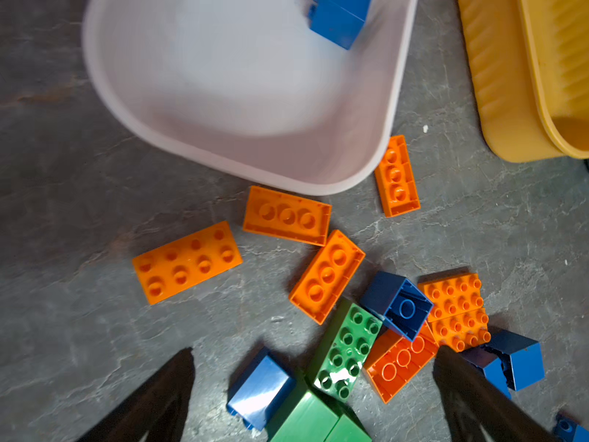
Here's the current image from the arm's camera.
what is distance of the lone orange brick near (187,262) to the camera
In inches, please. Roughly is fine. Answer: 7 in
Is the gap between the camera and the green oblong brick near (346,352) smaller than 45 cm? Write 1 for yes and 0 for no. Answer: 1
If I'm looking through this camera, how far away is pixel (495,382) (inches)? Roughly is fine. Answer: 8 in
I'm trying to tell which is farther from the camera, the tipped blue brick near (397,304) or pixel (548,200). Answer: pixel (548,200)
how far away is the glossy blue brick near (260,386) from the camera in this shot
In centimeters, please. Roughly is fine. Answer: 18 cm
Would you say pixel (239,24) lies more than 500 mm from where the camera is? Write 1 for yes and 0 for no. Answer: 0
